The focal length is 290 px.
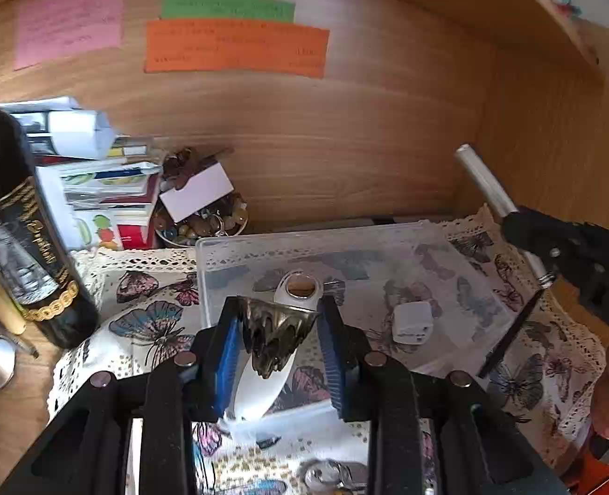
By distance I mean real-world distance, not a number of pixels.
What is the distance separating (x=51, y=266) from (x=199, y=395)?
18.6 cm

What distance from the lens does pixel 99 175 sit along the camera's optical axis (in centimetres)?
19.2

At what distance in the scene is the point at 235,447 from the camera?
16.8cm

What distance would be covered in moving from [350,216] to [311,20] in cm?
29.7

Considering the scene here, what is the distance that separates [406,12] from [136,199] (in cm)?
39.0

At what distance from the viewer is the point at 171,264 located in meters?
0.27

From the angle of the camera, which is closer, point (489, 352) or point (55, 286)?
point (55, 286)

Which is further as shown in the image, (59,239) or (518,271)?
(518,271)

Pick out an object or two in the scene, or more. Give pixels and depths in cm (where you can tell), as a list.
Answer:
- clear plastic box (328, 253)
- desk (328, 141): 36.0 cm
- wine bottle (1, 193)

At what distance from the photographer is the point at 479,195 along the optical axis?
43.9 centimetres

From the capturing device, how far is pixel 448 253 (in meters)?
0.40

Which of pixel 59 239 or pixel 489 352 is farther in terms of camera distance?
pixel 489 352

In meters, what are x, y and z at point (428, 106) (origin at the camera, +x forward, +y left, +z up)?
(0.367, -0.192, 0.208)

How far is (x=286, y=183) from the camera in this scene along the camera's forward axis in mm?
382

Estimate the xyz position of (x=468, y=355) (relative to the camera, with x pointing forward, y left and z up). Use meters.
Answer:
(0.260, -0.180, -0.118)

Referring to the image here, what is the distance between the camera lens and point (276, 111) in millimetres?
314

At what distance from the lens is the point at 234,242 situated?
0.29 meters

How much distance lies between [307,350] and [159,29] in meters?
0.35
